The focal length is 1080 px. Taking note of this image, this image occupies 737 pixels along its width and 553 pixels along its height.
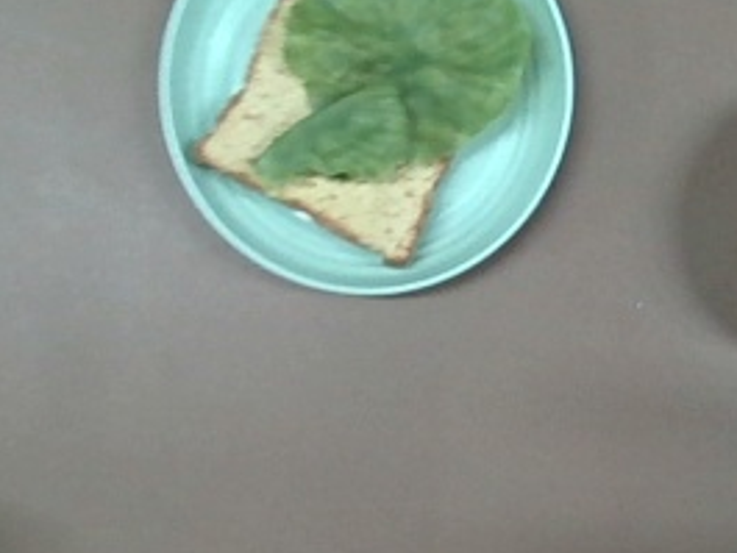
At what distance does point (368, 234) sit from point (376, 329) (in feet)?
0.165

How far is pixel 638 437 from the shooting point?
54.4 centimetres

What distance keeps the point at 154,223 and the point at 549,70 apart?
213mm

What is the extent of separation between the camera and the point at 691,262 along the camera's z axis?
1.792ft

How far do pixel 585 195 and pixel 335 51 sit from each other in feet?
0.469

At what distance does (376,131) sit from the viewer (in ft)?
1.720

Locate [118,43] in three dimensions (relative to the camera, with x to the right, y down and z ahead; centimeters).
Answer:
(-12.4, -11.5, 56.7)

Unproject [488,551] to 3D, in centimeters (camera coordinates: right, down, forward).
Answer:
(6.2, 14.3, 54.5)

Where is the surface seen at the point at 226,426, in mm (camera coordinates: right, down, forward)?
(-72, 78, 556)

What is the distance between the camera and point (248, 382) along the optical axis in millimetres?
557

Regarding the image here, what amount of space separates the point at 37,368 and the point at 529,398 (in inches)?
9.96

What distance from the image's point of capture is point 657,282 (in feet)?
1.794

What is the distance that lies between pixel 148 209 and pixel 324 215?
3.64 inches

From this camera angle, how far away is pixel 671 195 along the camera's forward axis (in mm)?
548

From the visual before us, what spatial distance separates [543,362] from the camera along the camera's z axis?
1.799ft

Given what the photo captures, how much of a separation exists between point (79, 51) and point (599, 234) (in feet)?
0.912

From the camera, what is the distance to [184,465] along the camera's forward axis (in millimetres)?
557

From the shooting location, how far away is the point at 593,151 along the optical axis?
0.551 m
